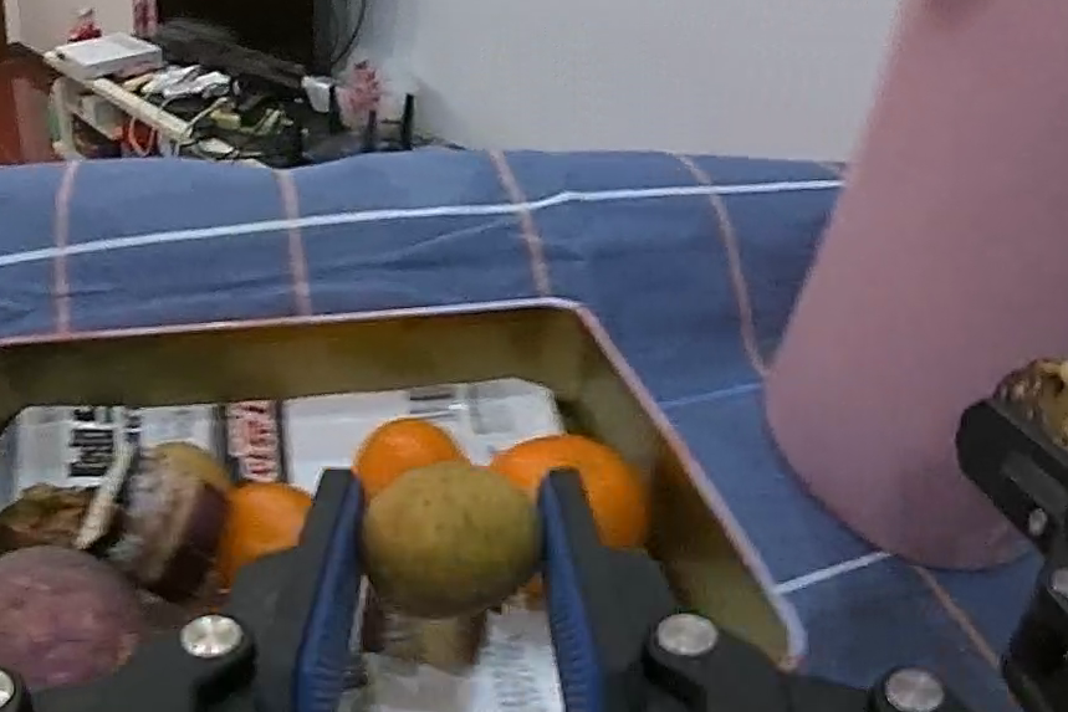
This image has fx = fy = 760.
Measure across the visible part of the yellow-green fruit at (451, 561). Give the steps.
Actual size ≈ 2.3 cm
Edges: (451, 461), (451, 618)
Apparent size = 618 - 461 = 157 px
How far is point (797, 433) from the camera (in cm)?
24.6
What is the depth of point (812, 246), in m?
0.317
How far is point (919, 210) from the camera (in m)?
0.190
